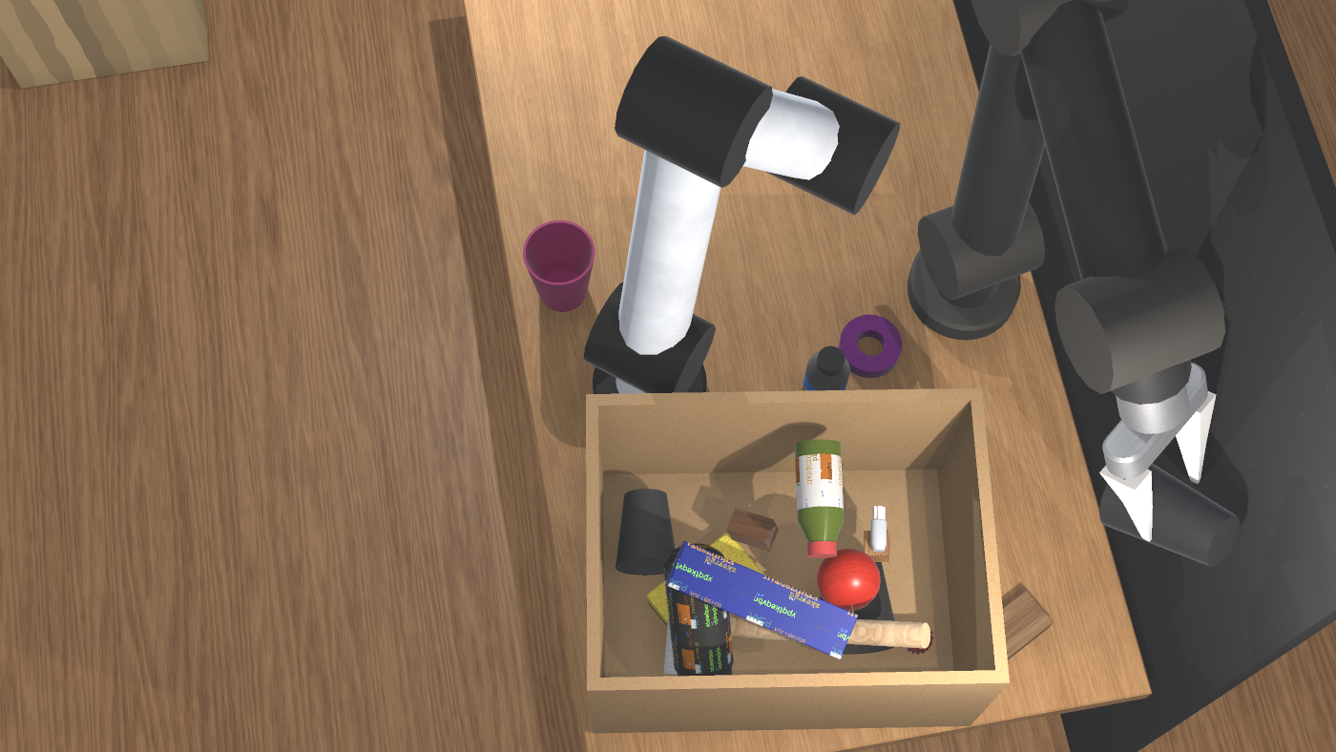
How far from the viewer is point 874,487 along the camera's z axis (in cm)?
194.8

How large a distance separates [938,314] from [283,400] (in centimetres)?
112.9

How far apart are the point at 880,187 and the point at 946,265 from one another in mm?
229

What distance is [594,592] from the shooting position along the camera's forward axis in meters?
1.68

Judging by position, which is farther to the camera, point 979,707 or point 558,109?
point 558,109

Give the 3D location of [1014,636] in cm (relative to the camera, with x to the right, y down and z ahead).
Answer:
(37.0, 27.7, 185.8)

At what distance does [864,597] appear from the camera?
1.77 metres

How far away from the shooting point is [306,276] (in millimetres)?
2747

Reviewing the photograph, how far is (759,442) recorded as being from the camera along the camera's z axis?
1.86 meters

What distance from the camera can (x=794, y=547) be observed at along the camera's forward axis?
1921 millimetres

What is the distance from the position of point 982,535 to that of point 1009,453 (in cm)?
28.2

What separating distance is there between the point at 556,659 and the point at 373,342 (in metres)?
0.58

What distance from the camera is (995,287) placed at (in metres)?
1.97

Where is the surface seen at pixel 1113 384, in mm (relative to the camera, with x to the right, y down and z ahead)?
(372, 7, 1456)

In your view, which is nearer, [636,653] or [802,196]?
[636,653]

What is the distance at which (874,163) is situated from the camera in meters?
1.65

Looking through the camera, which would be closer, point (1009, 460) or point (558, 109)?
point (1009, 460)
